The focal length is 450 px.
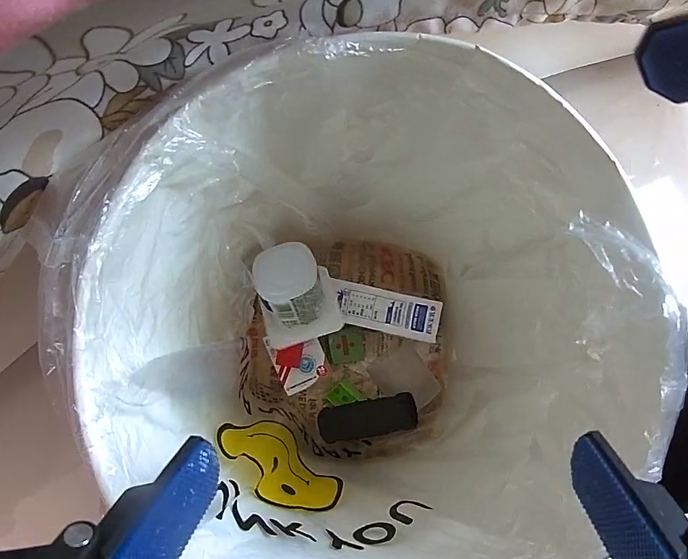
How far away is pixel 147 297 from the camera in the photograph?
0.583 ft

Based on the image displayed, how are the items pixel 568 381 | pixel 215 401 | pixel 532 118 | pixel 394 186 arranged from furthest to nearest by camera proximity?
pixel 394 186 → pixel 215 401 → pixel 568 381 → pixel 532 118

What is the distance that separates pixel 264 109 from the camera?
177mm

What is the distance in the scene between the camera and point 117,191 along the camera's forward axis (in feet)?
0.451

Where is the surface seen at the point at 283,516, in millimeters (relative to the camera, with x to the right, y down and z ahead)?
(-37, 130, 220)

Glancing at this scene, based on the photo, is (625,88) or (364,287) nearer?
(364,287)

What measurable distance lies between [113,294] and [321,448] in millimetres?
258

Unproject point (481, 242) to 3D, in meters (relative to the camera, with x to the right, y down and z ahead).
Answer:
(0.094, -0.026, 0.292)

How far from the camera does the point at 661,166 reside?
518 millimetres

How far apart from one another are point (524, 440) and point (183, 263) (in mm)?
212

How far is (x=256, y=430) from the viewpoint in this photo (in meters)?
0.290

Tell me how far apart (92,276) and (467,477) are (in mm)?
235

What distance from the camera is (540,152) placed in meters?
0.188

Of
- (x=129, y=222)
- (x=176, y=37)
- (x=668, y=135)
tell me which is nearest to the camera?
(x=176, y=37)

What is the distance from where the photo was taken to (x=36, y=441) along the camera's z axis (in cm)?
38.7

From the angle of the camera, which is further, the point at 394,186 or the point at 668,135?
the point at 668,135

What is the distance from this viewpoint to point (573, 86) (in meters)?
0.518

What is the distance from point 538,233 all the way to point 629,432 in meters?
0.113

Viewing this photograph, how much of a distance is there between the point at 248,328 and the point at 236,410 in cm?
6.4

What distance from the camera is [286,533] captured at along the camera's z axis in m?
0.201

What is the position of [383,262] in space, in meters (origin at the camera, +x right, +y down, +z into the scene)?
(0.036, -0.016, 0.404)

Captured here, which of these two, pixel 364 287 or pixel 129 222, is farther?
pixel 364 287

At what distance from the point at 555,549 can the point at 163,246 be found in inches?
8.62
